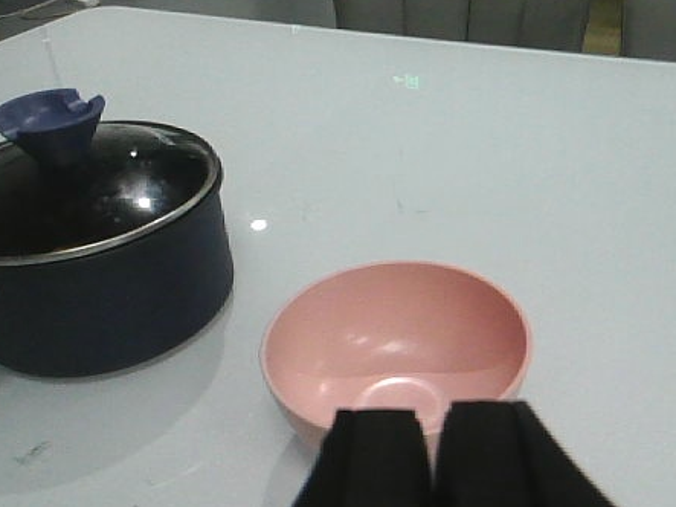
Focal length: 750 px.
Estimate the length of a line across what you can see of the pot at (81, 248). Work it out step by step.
Physical span ≈ 15.9 cm
Edges: (82, 101), (82, 374)
Span in pixels = 374 - 101 = 273 px
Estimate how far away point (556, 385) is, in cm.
42.8
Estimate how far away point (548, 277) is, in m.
0.518
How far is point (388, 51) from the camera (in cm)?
92.8
